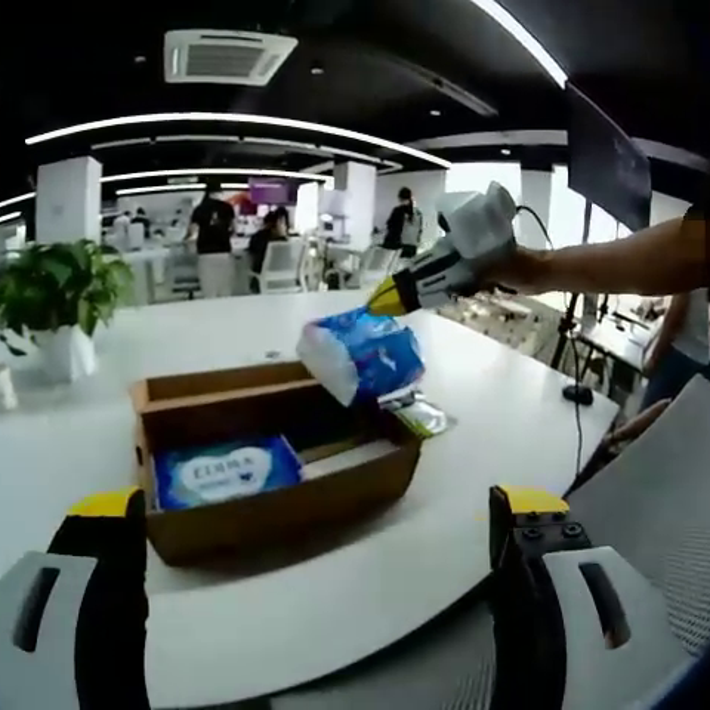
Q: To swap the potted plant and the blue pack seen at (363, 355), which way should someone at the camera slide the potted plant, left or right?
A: right
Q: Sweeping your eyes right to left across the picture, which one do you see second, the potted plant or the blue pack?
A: the potted plant
